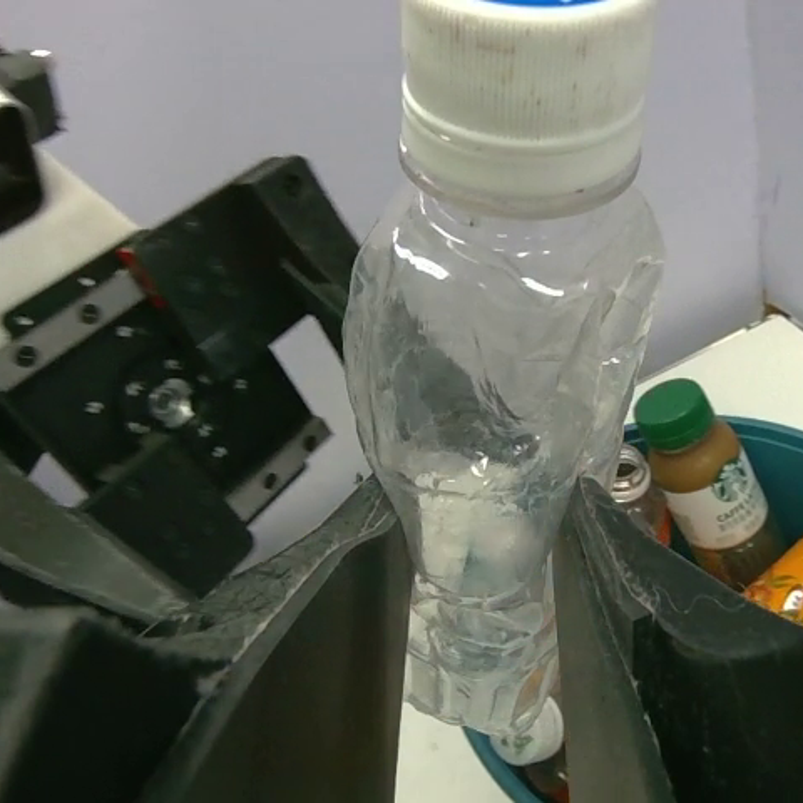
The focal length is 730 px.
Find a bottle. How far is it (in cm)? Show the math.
Position in the image: (703, 472)
Endpoints: (667, 504), (748, 460)
Size in pixels = √((748 - 667)² + (504 - 460)²) = 92 px
Actual size ≈ 5.0 cm
Depth = focal length · actual size / size in pixels = 730 · 5.0 / 92 = 39.7 cm
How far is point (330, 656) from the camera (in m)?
0.079
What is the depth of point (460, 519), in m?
0.128
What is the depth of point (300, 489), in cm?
82.5
